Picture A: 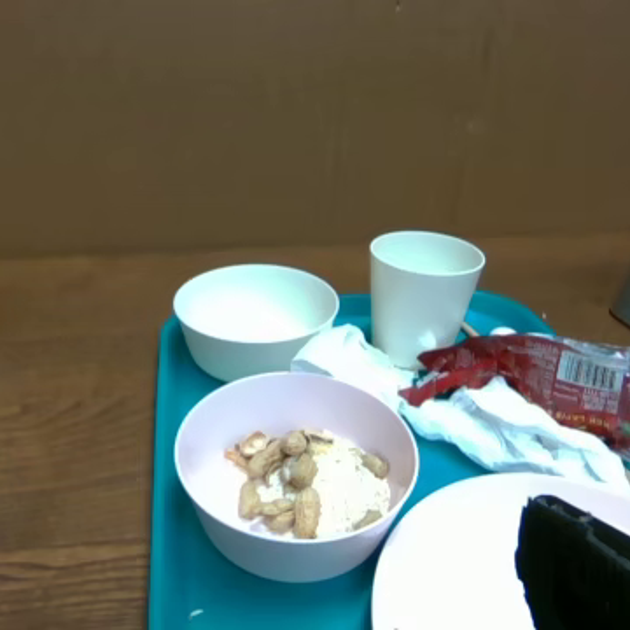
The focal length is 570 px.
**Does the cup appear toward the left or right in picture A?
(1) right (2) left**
(1) right

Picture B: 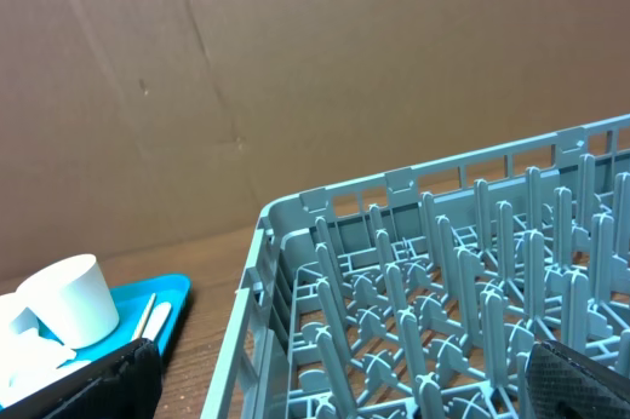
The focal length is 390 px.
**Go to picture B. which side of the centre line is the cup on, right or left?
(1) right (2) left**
(2) left

